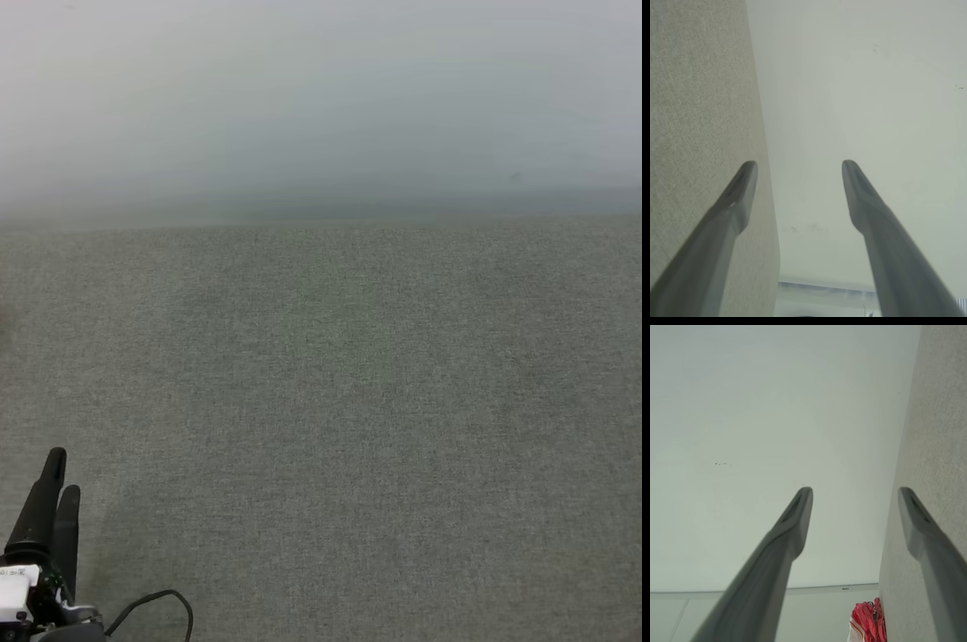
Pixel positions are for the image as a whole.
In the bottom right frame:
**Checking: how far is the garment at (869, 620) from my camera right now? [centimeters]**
Approximately 55.2 centimeters.

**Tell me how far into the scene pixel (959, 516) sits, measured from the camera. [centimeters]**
It's 18.3 centimeters away.

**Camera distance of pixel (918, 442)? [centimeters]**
That's 29.0 centimeters.

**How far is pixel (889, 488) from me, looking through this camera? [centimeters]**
Roughly 72.9 centimeters from the viewpoint.

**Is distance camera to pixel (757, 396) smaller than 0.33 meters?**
no

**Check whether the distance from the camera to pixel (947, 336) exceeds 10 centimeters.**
yes

